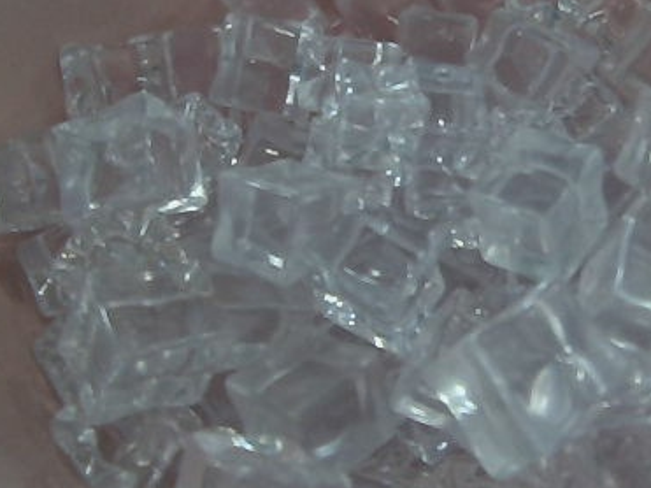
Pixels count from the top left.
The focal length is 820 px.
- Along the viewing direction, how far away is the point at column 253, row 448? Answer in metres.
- about 0.141 m
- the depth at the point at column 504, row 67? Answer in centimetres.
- about 20.8 cm
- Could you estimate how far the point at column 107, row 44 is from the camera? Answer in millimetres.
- about 210 mm
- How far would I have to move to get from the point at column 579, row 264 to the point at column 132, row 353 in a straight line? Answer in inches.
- about 3.5 in
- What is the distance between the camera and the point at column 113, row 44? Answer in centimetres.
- about 21.1 cm
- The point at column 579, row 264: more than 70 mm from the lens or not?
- yep
